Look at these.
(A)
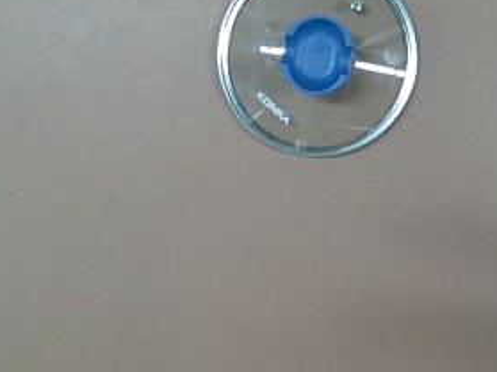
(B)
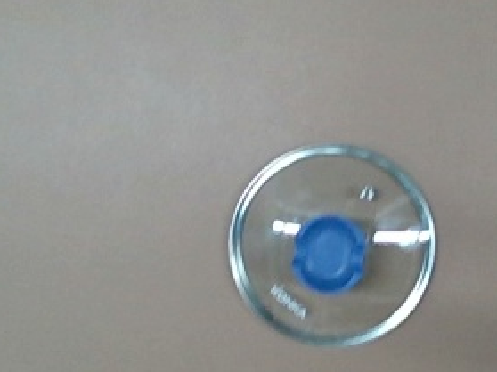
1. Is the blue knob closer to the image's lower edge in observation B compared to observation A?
Yes.
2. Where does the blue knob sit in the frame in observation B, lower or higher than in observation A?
Lower.
